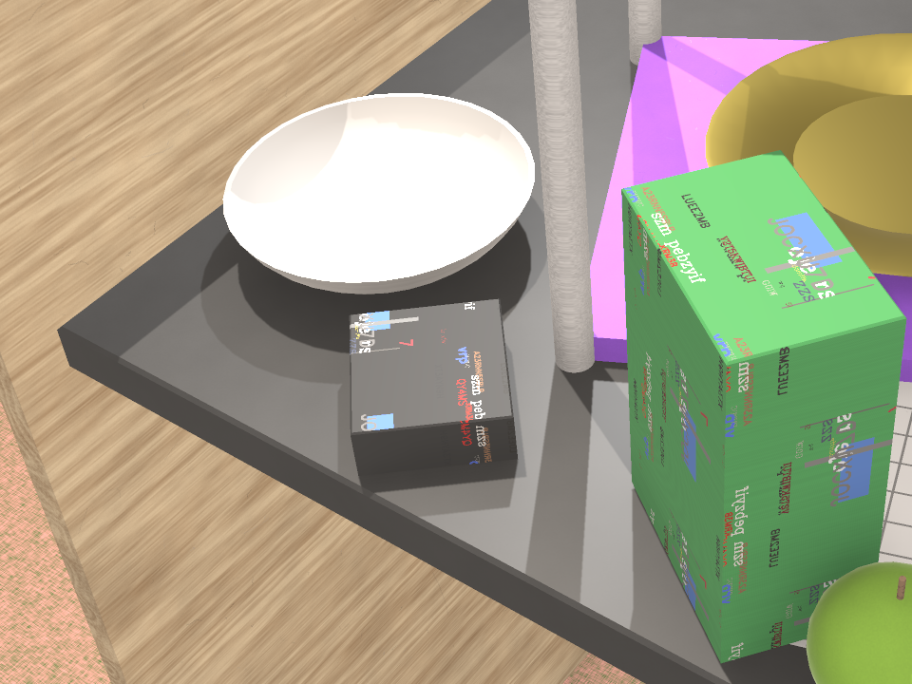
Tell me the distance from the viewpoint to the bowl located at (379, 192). 34.1in
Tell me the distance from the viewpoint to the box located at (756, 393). 21.0in
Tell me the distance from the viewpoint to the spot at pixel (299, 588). 45.9in
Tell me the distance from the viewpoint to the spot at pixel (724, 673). 24.6in
